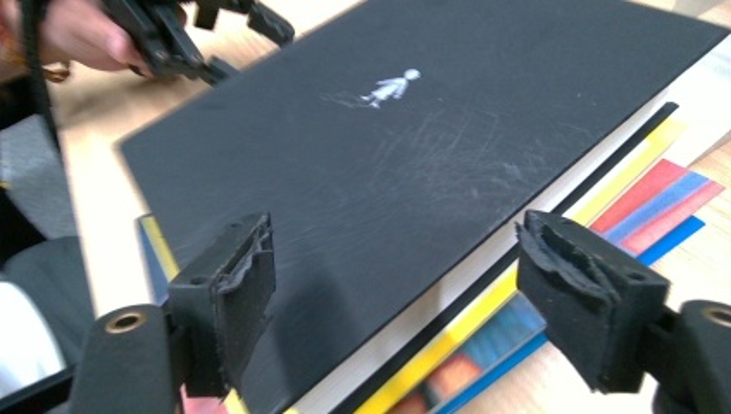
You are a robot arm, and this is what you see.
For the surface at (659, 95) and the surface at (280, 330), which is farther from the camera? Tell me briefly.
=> Farther: the surface at (659, 95)
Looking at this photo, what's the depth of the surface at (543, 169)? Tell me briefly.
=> Roughly 127 millimetres from the viewpoint.
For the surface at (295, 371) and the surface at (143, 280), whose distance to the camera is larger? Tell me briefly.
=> The surface at (143, 280).
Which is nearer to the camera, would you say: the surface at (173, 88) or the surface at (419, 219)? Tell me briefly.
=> The surface at (419, 219) is the nearer one.
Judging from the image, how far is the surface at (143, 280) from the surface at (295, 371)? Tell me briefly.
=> Best guess: 188 millimetres.
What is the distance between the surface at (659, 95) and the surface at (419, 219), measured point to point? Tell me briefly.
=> Best guess: 110 millimetres.
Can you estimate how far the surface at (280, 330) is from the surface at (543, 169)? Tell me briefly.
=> About 99 millimetres.
